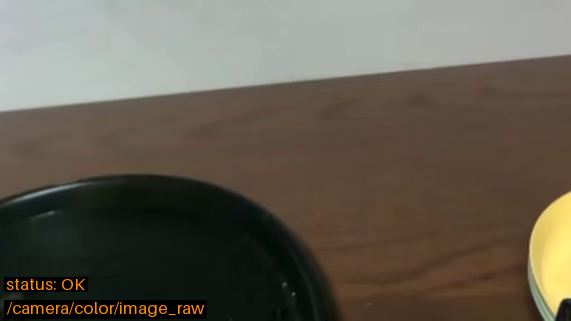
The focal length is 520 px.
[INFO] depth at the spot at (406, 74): 59 cm
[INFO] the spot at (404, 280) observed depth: 32 cm
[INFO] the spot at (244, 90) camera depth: 62 cm
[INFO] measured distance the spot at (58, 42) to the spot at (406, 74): 40 cm
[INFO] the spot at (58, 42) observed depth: 60 cm
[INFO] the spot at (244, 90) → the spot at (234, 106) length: 4 cm
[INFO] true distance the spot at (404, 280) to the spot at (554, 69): 35 cm
